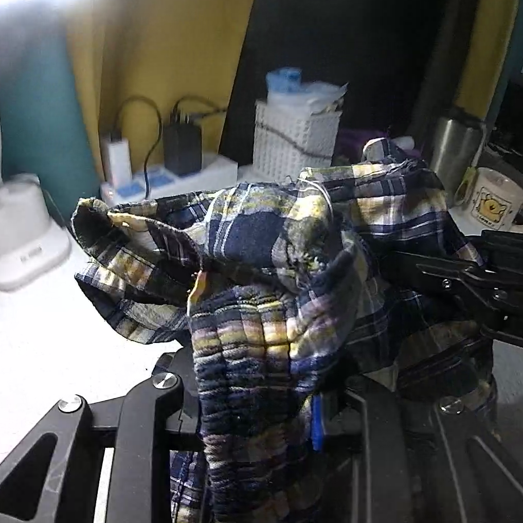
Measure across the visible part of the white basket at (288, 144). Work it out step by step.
Real size ≈ 12.0 cm
Edges: (254, 139), (333, 149)
Size in the image = √((333 - 254)² + (149 - 139)²) = 80 px
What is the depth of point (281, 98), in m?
0.39
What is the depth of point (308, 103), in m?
0.38
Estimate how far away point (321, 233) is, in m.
0.09
